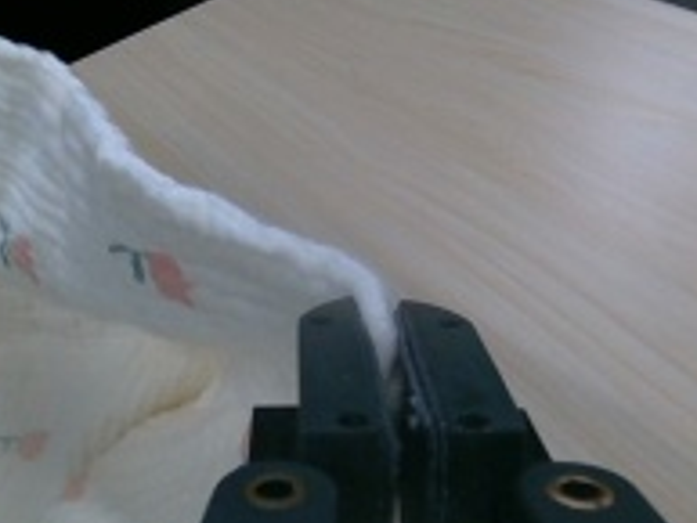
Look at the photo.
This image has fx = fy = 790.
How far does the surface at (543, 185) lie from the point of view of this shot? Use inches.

Around 15.6 in

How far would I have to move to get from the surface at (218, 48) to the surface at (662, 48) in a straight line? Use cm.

Around 28.9 cm

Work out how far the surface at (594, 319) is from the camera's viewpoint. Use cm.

Around 32.9 cm

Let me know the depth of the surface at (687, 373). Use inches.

Around 12.0 in

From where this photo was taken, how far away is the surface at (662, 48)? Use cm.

Around 47.5 cm

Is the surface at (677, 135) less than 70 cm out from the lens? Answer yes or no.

Yes

